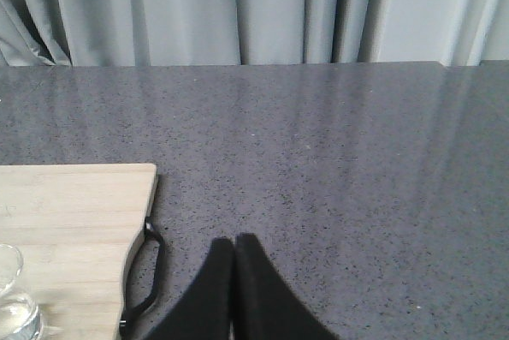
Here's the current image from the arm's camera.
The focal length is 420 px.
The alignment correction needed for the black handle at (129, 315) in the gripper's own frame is 7.6 cm left and 14.2 cm down.
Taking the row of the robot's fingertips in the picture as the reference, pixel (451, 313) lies below it.
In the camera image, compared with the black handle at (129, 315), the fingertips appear higher.
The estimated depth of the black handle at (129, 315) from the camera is 29.8 cm.
